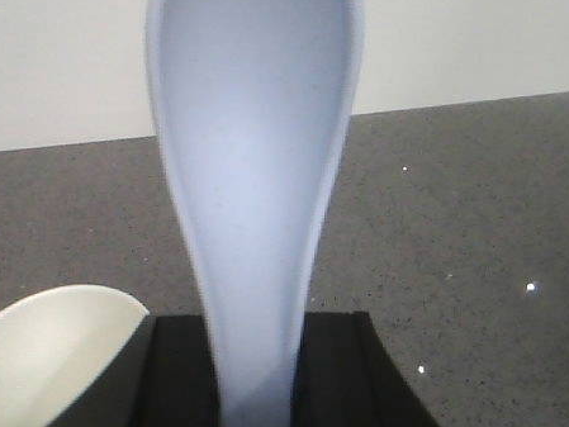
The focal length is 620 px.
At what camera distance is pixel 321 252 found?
1.686ft

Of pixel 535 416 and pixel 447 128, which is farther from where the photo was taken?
pixel 447 128

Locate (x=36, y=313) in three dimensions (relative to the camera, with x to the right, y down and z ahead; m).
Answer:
(-0.120, 0.048, 0.299)

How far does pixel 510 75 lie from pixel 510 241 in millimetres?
270

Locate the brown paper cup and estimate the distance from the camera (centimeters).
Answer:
(31,366), 30.2 centimeters

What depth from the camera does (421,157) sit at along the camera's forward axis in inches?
24.89

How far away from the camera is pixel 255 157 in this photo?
0.103 m

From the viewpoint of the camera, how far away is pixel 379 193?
0.584 metres

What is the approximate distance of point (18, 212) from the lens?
1.864 ft

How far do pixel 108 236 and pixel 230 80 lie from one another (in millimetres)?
460

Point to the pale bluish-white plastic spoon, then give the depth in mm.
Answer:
(255, 150), 103 mm

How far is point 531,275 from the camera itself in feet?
1.615

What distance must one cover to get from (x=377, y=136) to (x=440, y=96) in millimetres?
103

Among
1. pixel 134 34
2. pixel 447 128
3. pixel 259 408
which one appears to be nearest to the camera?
pixel 259 408

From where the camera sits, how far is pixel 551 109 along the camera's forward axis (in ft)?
2.315

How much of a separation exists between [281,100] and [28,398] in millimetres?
257

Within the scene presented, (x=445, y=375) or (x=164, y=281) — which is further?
(x=164, y=281)

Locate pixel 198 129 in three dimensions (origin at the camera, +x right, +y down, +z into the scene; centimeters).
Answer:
(-1.4, -1.4, 10.1)

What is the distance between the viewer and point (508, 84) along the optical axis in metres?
0.722
